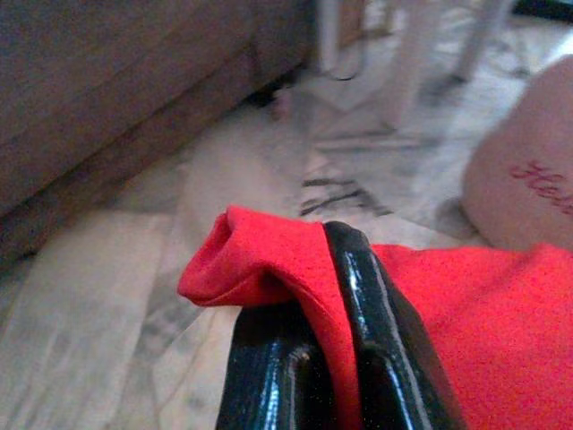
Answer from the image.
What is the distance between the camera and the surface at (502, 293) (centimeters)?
Roughly 10.6 centimeters from the viewpoint.
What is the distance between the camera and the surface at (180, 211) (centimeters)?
Roughly 83.9 centimeters from the viewpoint.
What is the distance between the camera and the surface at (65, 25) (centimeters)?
Roughly 52.3 centimeters from the viewpoint.
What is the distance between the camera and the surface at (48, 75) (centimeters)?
Roughly 52.4 centimeters from the viewpoint.
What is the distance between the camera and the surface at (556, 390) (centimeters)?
Roughly 8.5 centimeters from the viewpoint.
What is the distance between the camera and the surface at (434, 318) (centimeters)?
Roughly 9.4 centimeters from the viewpoint.
